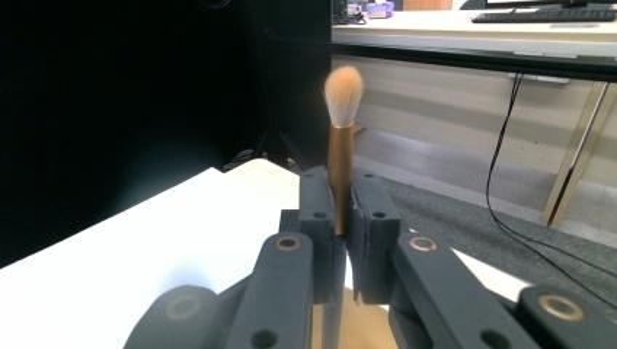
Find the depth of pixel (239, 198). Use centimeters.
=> Approximately 49.1 centimeters.
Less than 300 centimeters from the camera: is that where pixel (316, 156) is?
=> Yes
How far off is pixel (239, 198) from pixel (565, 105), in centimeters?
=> Roughly 113.5 centimeters.
